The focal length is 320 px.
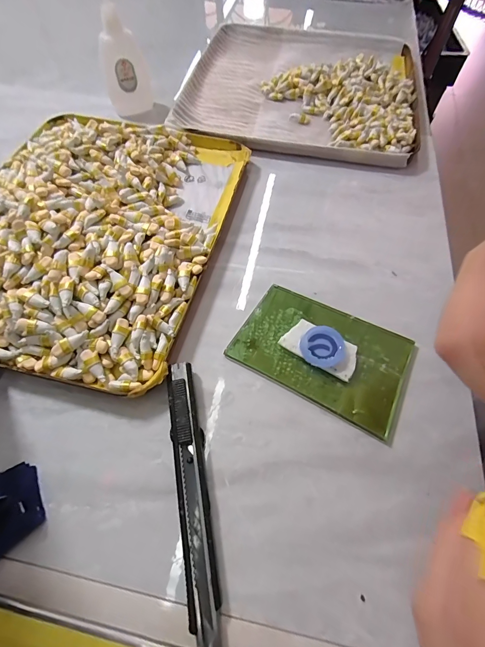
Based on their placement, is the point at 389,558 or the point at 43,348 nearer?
the point at 389,558

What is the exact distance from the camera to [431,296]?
0.228 meters

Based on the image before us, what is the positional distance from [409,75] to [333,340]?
0.349 meters

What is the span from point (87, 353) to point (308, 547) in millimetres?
158

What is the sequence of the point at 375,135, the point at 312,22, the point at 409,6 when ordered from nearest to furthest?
1. the point at 375,135
2. the point at 409,6
3. the point at 312,22

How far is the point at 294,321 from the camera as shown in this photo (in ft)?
0.701

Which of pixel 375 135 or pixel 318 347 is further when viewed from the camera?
pixel 375 135

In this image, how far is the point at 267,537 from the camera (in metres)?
0.160

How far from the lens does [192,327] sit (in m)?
0.221

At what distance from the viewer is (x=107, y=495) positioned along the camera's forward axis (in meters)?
0.168

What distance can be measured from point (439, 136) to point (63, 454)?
2091 millimetres

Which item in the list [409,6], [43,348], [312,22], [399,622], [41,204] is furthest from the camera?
[312,22]

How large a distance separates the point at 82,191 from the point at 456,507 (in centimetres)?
31.4

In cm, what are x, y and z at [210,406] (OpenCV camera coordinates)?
(-1.9, 4.9, 19.2)

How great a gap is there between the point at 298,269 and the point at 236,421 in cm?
12.0

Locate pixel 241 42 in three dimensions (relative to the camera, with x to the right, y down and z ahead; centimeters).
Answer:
(-0.2, -35.1, 40.3)

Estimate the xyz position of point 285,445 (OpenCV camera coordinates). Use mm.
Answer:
(24, 69, 181)

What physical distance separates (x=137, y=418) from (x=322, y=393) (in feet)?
0.360

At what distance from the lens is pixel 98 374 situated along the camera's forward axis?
0.188 metres

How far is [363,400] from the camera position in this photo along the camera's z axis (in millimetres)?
189

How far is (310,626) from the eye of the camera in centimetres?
14.4

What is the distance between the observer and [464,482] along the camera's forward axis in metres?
0.174
